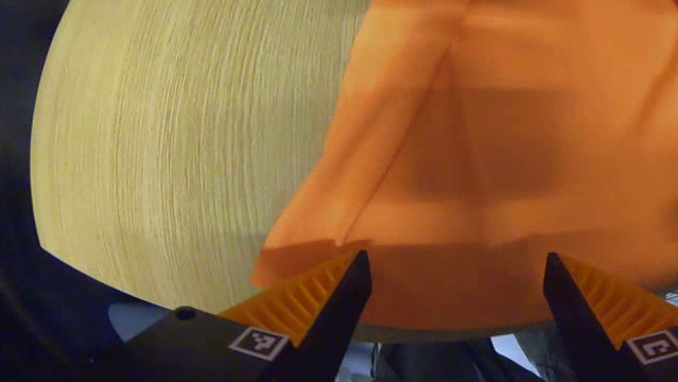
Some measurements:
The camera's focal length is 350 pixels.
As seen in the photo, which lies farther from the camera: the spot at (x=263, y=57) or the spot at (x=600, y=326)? The spot at (x=263, y=57)
